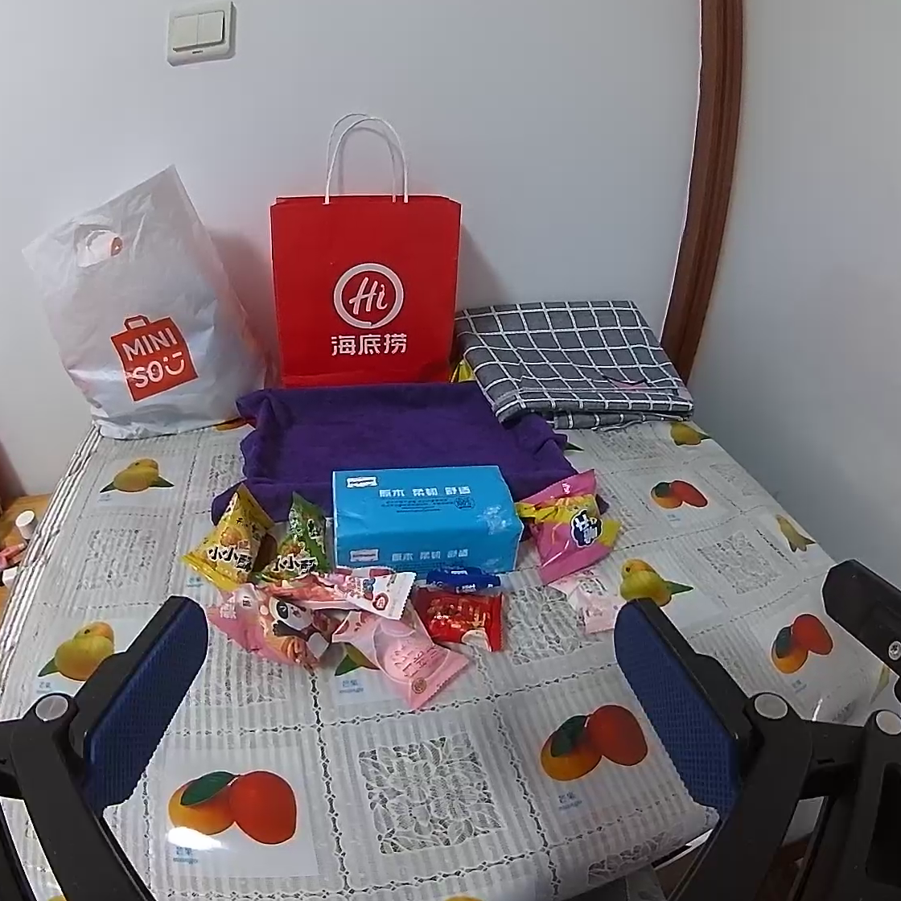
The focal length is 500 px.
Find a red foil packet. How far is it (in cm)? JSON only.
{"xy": [454, 619], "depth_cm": 35.4}
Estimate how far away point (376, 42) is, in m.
0.465
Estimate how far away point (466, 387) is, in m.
0.643
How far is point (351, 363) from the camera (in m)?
0.621
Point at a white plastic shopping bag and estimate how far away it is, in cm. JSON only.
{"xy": [154, 339], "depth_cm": 50.4}
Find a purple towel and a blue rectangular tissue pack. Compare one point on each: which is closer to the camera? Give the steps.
Purple towel: pixel (310, 434), depth ≈ 58.9 cm
Blue rectangular tissue pack: pixel (396, 517), depth ≈ 39.2 cm
Compare the depths: 39.2 < 58.9
Closer: blue rectangular tissue pack
